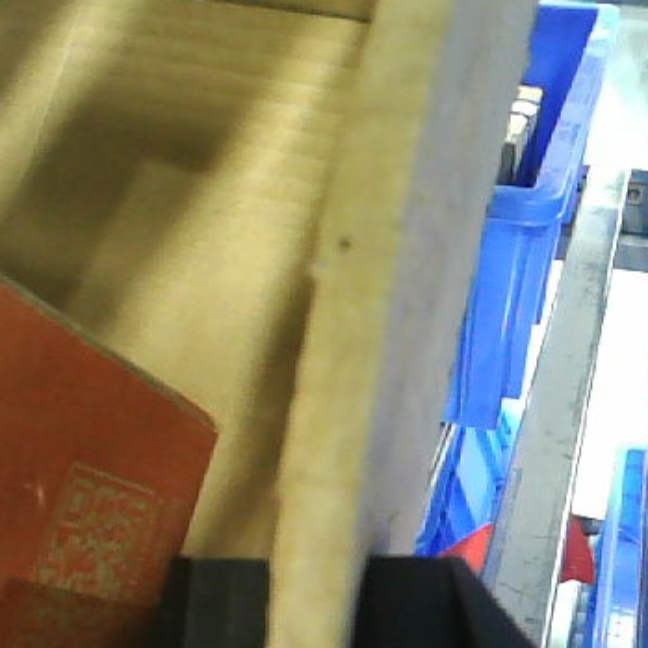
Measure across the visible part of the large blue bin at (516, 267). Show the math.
Actual span ~ 39.3 cm
Opposite edges: (477, 426), (582, 4)
Span in the image = sqrt((582 - 477)**2 + (426 - 4)**2) = 435 px
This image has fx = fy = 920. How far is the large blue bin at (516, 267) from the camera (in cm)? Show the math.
Depth = focal length * actual span / span in the image = 920 * 39.3 / 435 = 83.1 cm
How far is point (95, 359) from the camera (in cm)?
15.9
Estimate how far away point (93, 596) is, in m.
0.173
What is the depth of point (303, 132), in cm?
29.4
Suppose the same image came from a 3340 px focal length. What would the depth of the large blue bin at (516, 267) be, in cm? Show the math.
Depth = focal length * actual span / span in the image = 3340 * 39.3 / 435 = 301.8 cm
